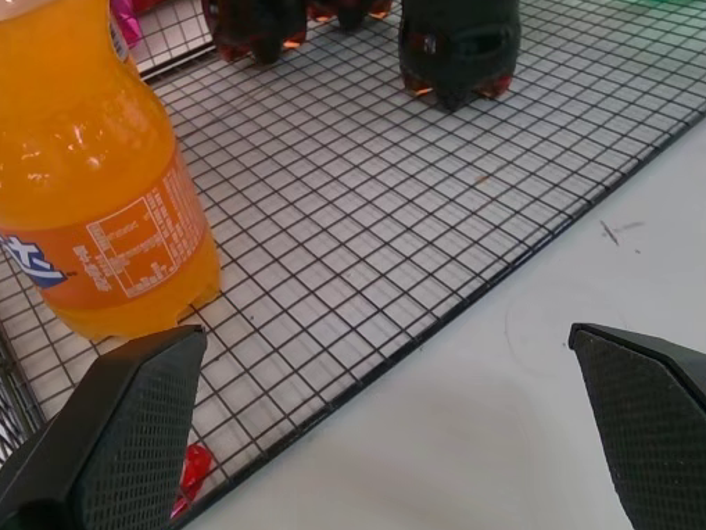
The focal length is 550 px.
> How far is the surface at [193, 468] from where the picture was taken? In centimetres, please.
16.4 cm
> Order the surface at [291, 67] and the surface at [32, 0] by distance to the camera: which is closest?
the surface at [32, 0]
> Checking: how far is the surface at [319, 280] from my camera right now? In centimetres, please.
21.6 cm
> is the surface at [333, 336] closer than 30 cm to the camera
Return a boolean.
true
